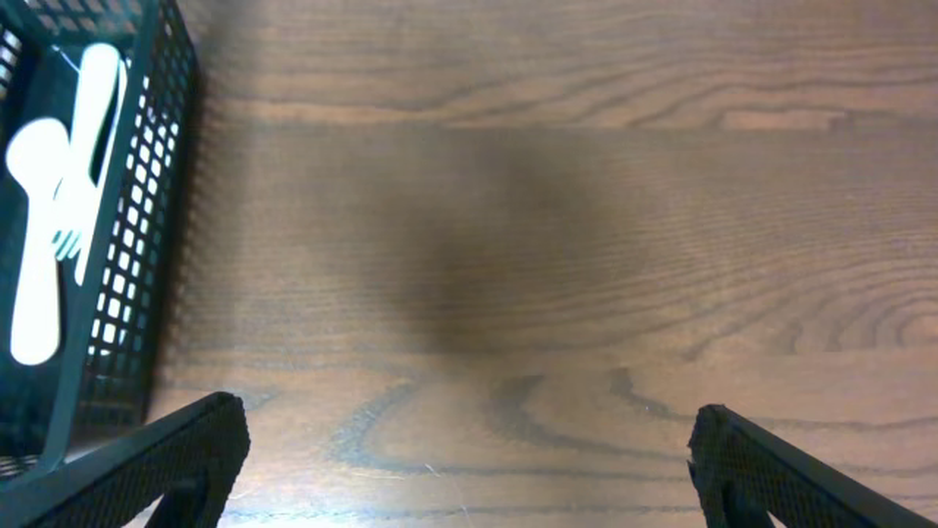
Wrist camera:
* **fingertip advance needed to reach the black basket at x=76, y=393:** 76 mm
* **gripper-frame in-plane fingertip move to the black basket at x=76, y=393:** 155 mm left, 54 mm down
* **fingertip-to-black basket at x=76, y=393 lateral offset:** 155 mm left
